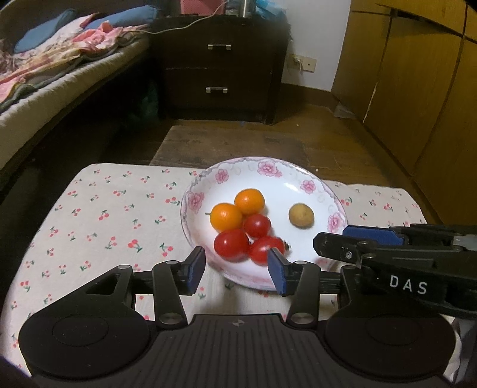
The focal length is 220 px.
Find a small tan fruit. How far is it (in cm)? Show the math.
Position in the image: (301, 215)
Edge pixels: (300, 228), (302, 203)
Apparent size = √((302 - 300)² + (228 - 203)²) = 25 px
Actual size ≈ 2.9 cm
Depth = focal length · actual size / apparent size = 220 · 2.9 / 25 = 25.5 cm
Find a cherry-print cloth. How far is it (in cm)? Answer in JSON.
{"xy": [104, 221], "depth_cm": 24.2}
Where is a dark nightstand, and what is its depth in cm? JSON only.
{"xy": [220, 65], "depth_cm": 80.3}
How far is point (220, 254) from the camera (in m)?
0.203
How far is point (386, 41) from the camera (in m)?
0.630
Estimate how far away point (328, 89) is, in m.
1.233
